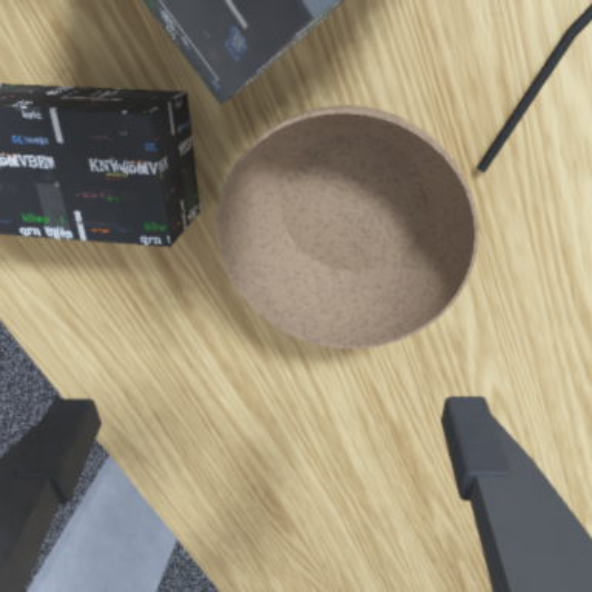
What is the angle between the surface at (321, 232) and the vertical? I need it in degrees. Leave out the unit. 90
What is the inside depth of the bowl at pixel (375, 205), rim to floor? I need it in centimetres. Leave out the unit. 3.8
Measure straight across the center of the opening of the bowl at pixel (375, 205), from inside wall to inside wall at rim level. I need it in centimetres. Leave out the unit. 9.8
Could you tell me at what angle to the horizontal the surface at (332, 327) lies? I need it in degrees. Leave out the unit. 78
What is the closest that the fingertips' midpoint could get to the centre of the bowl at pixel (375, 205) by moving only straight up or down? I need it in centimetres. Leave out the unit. 1.1
